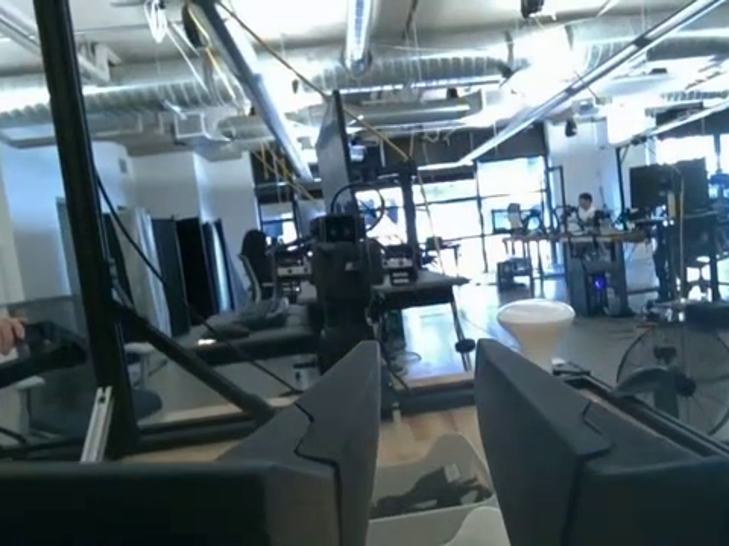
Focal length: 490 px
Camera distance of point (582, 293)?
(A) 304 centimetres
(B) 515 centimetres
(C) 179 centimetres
B
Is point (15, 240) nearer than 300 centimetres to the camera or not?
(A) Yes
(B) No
B
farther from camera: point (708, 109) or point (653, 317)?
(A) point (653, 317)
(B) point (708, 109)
B
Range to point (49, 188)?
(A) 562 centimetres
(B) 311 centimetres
A
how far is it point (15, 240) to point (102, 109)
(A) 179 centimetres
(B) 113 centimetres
A
